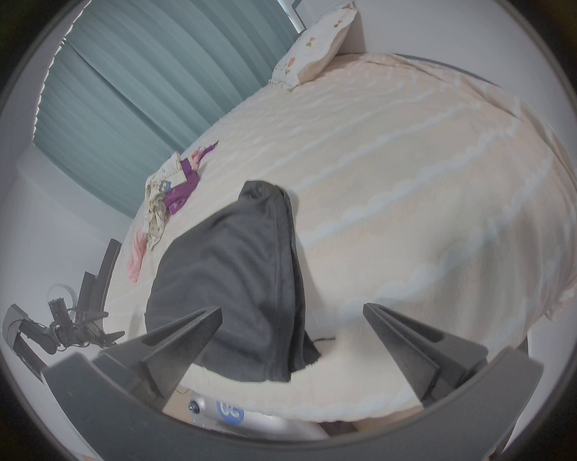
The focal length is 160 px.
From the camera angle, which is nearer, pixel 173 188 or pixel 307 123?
pixel 307 123

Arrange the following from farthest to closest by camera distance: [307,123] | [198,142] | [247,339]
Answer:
[198,142] > [307,123] > [247,339]

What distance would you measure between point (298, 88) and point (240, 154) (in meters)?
0.353

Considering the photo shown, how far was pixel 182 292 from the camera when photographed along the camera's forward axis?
0.173m

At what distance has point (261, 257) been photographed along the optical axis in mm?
149

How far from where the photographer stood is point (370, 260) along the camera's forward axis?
0.118 m

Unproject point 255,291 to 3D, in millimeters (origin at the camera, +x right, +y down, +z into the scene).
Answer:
(-30, 56, 137)

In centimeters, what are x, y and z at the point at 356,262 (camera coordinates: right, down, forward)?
(5.7, 2.7, 12.3)

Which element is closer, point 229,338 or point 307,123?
point 229,338

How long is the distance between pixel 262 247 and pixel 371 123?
0.778 feet

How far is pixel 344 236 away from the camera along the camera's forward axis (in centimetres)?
13.9

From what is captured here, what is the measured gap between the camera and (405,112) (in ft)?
0.546

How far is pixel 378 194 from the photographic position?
5.48 inches

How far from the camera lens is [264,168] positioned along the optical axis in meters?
0.263

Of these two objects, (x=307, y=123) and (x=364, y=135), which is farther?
(x=307, y=123)

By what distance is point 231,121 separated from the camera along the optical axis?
0.644 m

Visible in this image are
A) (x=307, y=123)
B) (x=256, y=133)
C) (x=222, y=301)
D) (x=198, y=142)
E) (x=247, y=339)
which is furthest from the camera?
(x=198, y=142)

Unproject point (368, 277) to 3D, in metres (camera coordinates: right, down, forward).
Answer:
(0.064, 0.037, 0.113)

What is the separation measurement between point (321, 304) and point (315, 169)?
16.5 cm

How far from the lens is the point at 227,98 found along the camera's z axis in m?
1.102

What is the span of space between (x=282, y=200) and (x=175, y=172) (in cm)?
40.3

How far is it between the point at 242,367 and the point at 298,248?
0.130 metres
